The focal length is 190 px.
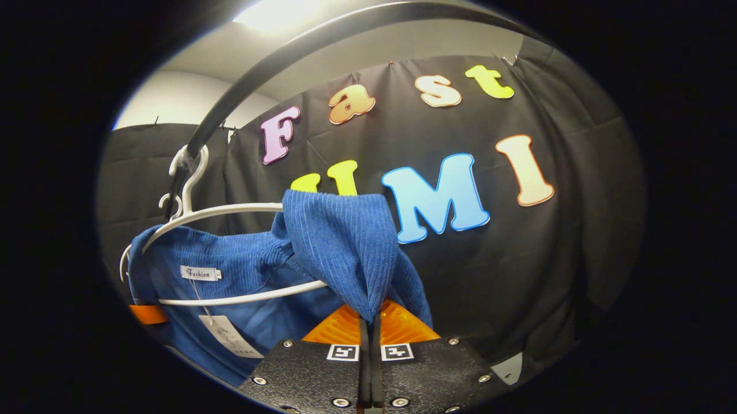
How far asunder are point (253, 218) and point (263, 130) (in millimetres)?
606

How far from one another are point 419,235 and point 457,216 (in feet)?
0.55

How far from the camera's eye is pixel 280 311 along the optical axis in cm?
16.1

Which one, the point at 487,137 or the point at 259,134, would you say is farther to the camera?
the point at 259,134

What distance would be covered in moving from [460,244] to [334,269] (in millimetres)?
627

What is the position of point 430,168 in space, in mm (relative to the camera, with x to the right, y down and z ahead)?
(235, -188, 675)

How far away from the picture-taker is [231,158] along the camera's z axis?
914 millimetres

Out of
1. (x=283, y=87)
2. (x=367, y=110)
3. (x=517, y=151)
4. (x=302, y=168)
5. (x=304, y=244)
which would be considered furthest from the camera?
(x=283, y=87)

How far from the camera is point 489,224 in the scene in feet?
1.94

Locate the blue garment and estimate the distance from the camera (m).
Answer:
(339, 253), 0.133 m

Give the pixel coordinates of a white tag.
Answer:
(200,273)

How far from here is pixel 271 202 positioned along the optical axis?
0.83m

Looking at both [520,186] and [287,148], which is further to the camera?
[287,148]

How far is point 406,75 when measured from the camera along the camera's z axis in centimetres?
66.9

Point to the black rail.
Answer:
(287, 63)

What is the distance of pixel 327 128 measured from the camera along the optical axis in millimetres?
792

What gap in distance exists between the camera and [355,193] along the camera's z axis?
0.74 meters

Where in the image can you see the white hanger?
(230, 211)

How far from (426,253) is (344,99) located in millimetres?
902

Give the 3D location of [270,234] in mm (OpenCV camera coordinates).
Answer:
(-117, 31, 192)

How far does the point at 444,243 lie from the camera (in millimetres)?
648
